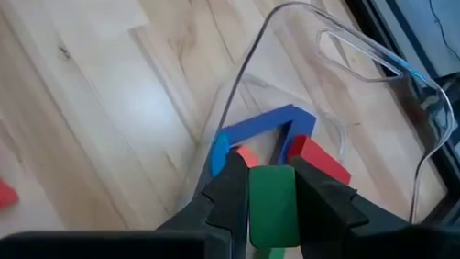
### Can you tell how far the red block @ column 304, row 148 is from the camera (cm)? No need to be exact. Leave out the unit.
26

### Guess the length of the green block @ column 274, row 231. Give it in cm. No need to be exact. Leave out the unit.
2

